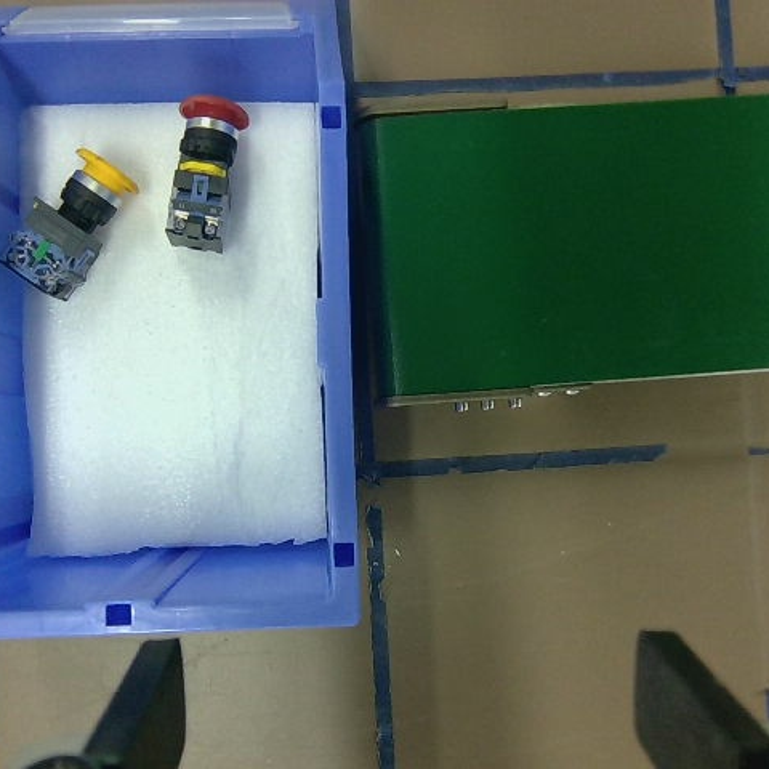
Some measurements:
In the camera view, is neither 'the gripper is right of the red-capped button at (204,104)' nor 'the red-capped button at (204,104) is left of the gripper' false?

Yes.

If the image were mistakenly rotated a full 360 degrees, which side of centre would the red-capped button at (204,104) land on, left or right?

Left.

